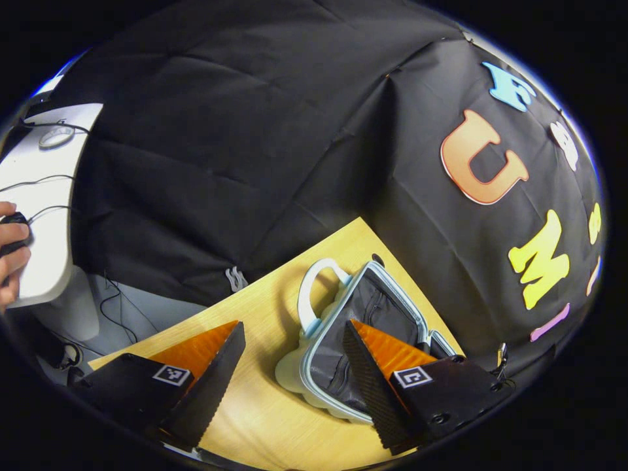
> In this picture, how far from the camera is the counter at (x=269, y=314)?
23 cm.
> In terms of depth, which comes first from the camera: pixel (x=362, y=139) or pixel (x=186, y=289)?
Pixel (x=362, y=139).
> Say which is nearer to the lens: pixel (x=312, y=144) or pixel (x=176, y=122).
Pixel (x=176, y=122).
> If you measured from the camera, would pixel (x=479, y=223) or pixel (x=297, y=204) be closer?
Pixel (x=479, y=223).
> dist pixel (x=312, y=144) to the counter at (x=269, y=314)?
54 cm.
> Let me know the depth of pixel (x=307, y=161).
62 cm.
